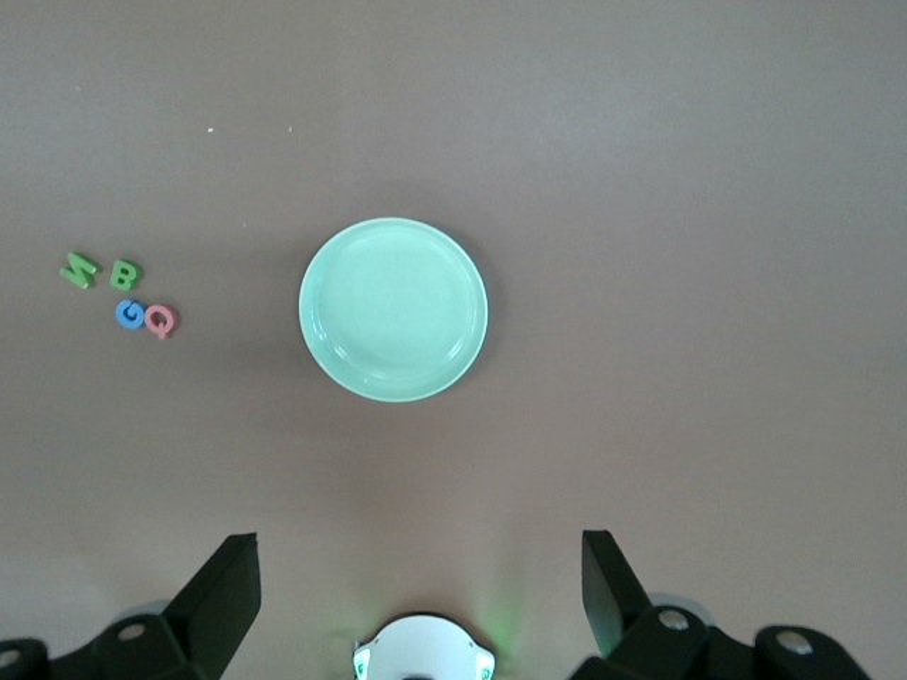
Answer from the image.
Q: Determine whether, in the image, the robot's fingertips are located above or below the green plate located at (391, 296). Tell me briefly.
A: In the image, the robot's fingertips are below the green plate located at (391, 296).
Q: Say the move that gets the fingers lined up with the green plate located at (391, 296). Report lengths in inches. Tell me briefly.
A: Slide 2.2 inches left and 2.3 inches up.
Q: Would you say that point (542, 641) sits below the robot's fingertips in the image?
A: Yes.
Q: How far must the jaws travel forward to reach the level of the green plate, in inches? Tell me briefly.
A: Still 17.4 inches.
